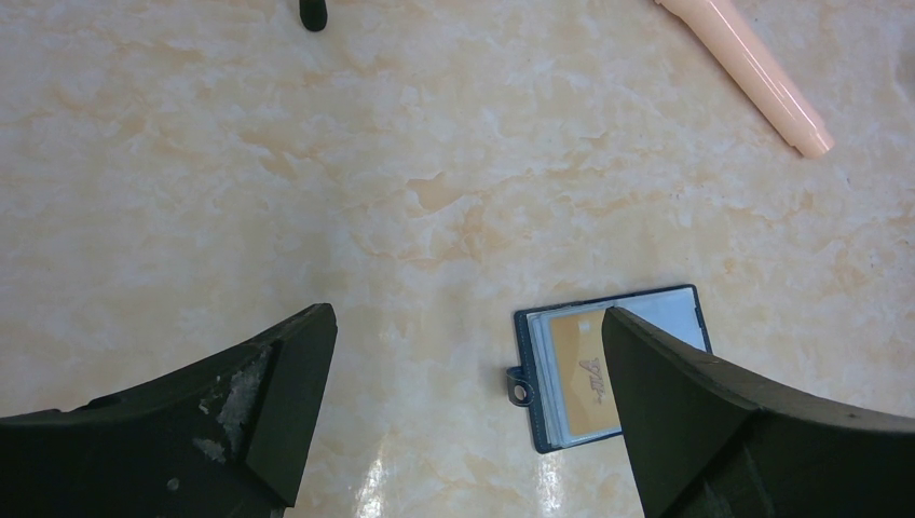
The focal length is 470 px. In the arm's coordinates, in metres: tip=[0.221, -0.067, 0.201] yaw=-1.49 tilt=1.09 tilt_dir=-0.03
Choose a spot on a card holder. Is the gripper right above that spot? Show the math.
Card holder: pixel (557, 382)
Spot straight below the gripper: (407, 339)
Offset right in the picture ≈ 0.107 m
Offset up in the picture ≈ -0.030 m
Picture right, in the arm's axes = (cos(yaw), sin(yaw)) = (cos(-1.49), sin(-1.49)) = (0.081, -0.997)
Picture up, in the arm's axes = (-sin(yaw), cos(yaw)) = (0.997, 0.081)
Move = offset right × picture right + offset up × picture up = 0.107 × (0.081, -0.997) + (-0.030) × (0.997, 0.081) = (-0.021, -0.109) m
Target = tip + move = (0.221, -0.067) + (-0.021, -0.109) = (0.200, -0.176) m
Length of the move = √((-0.021)² + (-0.109)²) = 0.111 m
Lined up (within 0.02 m)? 0.111 ≥ 0.02, so no
